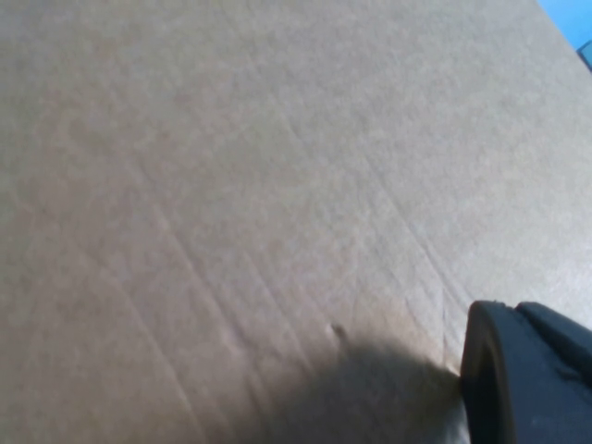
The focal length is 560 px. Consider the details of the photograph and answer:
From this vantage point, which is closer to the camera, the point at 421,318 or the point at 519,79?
the point at 421,318

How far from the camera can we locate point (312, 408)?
0.359 ft

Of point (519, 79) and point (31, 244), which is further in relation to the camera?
point (519, 79)

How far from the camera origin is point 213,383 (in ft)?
0.340

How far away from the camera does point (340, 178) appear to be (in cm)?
13.7

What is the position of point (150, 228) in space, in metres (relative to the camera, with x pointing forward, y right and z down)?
(0.109, -0.029, 0.000)

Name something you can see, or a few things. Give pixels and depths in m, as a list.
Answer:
- plain cardboard panel [231, 204]: 0.120 m

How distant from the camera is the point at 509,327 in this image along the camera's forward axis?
0.340 feet

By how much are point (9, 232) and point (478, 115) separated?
0.136 m

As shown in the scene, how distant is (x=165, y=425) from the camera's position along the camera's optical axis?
98 mm

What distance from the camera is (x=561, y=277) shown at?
0.156 metres

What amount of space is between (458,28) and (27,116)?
14.4 cm

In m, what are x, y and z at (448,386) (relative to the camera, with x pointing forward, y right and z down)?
(0.124, 0.033, 0.035)

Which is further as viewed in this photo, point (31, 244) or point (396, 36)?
point (396, 36)

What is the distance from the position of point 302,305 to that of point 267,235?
1.7 centimetres

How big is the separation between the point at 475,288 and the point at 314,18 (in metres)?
0.086

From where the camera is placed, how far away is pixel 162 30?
13.2cm

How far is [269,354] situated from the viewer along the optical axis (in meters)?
0.110
